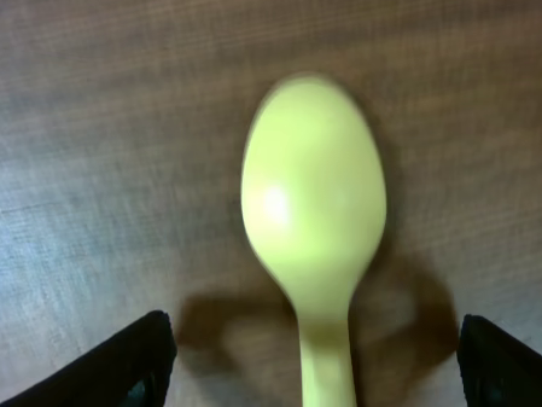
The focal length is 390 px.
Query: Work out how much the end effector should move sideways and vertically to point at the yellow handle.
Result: Just 0.1 inches to the right and 0.2 inches down.
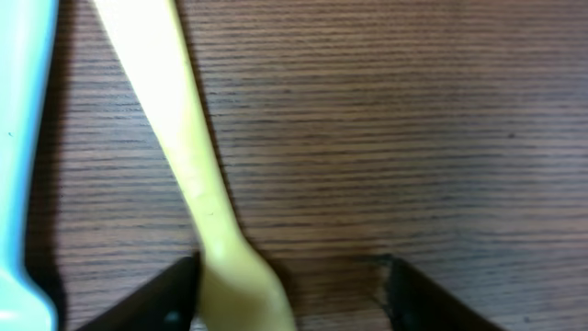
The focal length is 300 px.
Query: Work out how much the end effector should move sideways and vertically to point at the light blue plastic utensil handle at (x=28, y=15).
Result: Just 2.9 inches to the left and 2.9 inches up.
